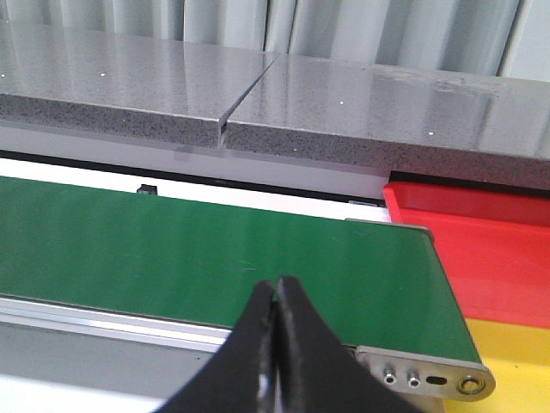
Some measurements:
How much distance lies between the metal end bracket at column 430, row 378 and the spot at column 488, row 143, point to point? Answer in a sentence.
I get 378 millimeters.
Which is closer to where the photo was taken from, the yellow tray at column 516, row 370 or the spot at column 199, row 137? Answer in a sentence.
The yellow tray at column 516, row 370 sits closer.
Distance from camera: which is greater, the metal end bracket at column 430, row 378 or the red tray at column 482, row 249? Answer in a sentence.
The red tray is further away.
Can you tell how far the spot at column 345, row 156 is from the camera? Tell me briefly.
528 millimeters from the camera.
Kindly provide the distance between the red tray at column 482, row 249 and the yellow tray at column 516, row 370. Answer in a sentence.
The distance is about 181 millimeters.
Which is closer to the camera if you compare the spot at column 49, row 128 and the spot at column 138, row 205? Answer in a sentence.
I'd say the spot at column 138, row 205.
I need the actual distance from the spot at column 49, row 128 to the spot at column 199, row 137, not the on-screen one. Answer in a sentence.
That's roughly 210 millimeters.
